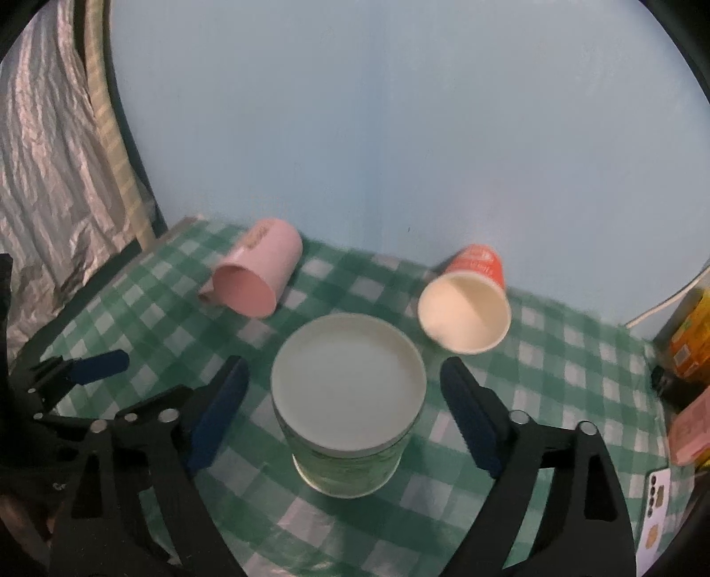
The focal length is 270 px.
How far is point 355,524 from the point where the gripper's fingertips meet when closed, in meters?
0.14

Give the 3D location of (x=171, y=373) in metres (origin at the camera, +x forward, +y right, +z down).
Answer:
(0.228, -0.175, 0.085)

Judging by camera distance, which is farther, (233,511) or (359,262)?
(359,262)

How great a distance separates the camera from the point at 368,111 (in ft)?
0.80

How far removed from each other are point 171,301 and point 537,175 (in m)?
0.45

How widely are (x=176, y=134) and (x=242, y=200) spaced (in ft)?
0.61

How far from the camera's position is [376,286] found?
1.056 ft

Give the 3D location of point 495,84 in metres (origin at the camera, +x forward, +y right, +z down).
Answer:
(0.173, 0.140, -0.189)

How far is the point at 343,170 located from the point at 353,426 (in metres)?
0.29

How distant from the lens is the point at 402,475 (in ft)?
0.56

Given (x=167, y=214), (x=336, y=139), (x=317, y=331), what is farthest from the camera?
(x=167, y=214)

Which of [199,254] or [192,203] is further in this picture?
[192,203]

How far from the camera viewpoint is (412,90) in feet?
0.69

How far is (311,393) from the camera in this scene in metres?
0.09

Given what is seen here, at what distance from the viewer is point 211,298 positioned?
0.29 meters

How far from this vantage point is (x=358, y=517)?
0.485ft

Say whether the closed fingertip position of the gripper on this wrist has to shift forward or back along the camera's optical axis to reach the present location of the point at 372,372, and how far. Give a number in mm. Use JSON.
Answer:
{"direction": "back", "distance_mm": 30}

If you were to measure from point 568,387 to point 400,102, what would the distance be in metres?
0.35

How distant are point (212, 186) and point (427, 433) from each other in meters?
0.46

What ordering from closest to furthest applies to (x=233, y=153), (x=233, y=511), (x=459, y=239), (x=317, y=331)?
1. (x=317, y=331)
2. (x=233, y=511)
3. (x=459, y=239)
4. (x=233, y=153)

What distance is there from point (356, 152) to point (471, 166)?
128mm

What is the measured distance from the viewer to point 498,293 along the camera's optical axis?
0.656 ft

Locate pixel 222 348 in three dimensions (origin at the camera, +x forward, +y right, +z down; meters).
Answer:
(0.253, -0.124, 0.061)

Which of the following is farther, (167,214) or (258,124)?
(167,214)

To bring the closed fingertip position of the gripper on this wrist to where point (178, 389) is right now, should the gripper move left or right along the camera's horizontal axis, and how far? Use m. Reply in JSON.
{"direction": "left", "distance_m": 0.093}

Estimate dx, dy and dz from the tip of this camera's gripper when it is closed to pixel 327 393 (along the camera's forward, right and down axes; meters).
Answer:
(-0.035, -0.008, 0.001)

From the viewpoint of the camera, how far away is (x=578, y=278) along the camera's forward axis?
10.01 inches
